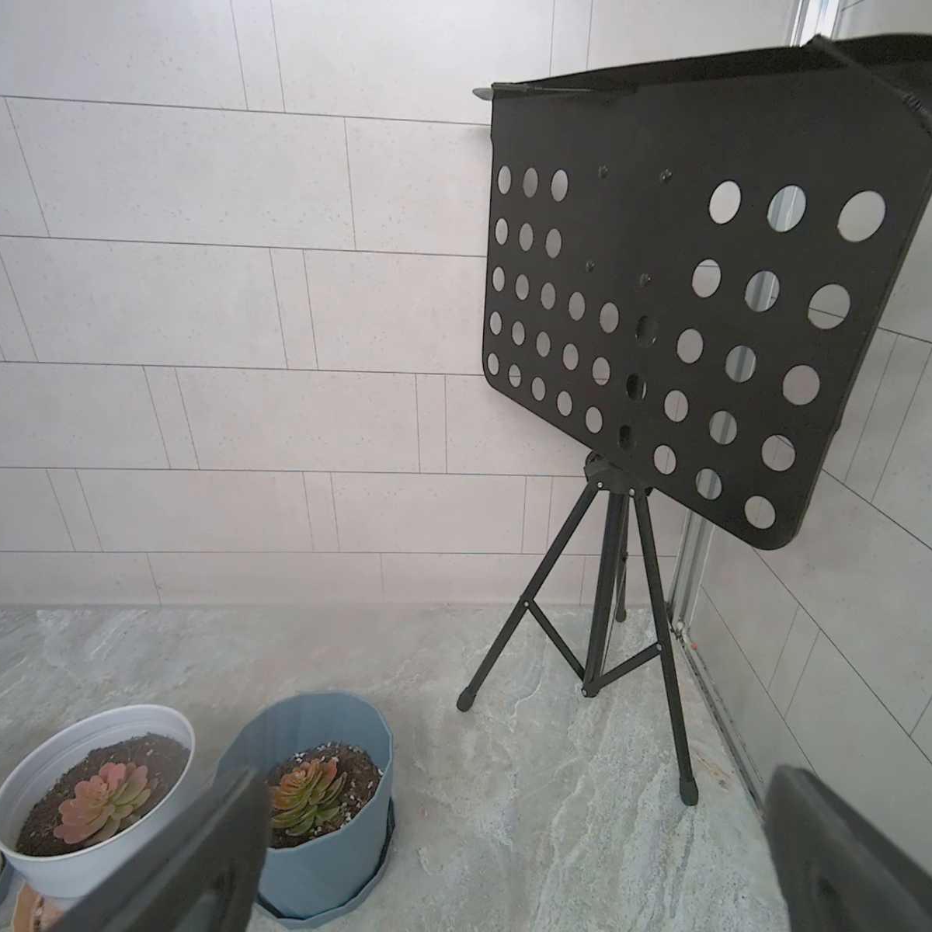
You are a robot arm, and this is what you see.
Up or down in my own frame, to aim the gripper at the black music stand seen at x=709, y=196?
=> Move the gripper up.
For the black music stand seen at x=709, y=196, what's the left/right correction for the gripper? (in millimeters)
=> That's 127 mm to the right.
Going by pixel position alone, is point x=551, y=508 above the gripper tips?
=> Yes.
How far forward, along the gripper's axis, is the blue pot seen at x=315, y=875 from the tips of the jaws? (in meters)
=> Around 0.170 m forward.
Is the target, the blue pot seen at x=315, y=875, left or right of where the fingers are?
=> It's left for the blue pot seen at x=315, y=875.
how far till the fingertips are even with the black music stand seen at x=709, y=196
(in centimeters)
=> 33.5 cm from the fingertips.
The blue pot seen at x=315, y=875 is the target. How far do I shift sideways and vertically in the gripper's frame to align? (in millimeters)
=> The gripper should go 153 mm to the left and 331 mm down.
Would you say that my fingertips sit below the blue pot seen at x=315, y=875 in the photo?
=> No.
